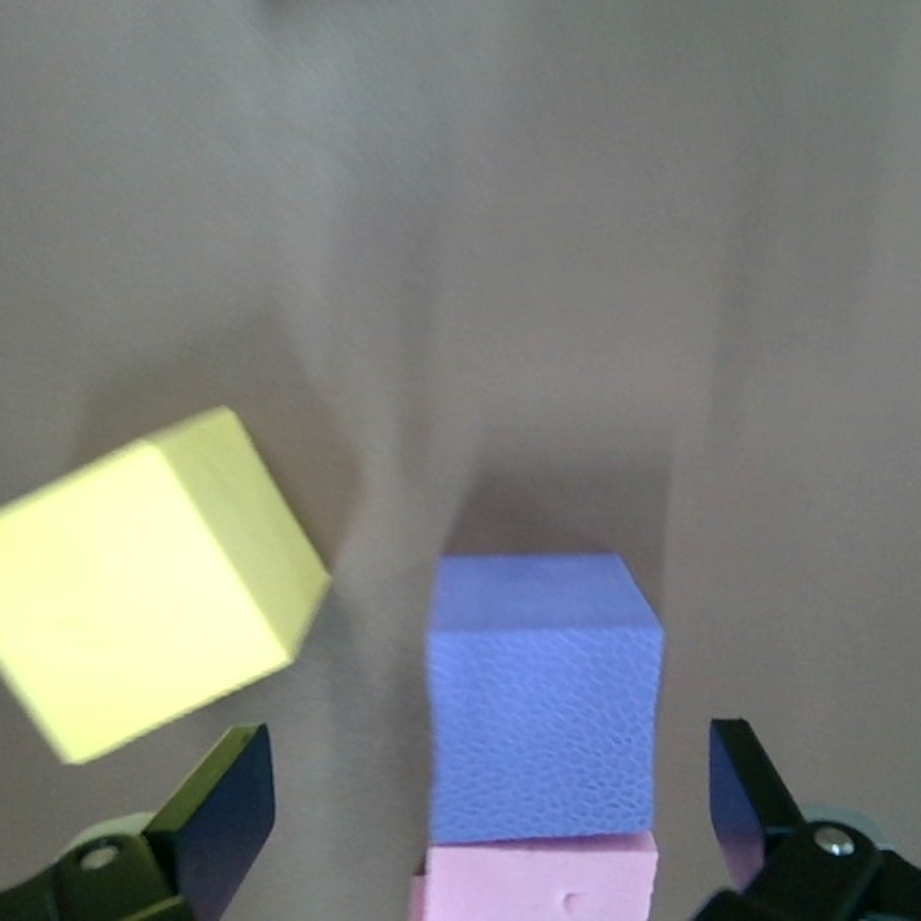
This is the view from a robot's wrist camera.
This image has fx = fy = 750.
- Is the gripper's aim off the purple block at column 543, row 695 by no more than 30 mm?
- yep
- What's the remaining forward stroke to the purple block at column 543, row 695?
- approx. 24 mm
